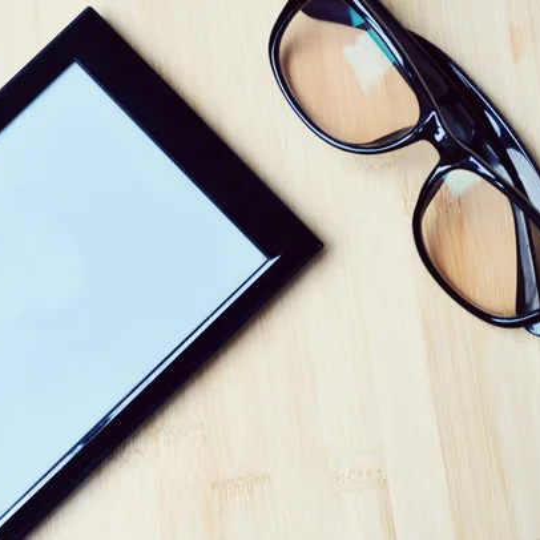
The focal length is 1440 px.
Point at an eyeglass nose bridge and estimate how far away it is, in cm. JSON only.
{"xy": [440, 138], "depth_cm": 46.3}
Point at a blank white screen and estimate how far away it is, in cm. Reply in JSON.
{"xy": [35, 293], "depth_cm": 47.0}
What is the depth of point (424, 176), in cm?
47.8
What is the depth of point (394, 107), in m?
0.48
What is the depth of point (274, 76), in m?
0.48
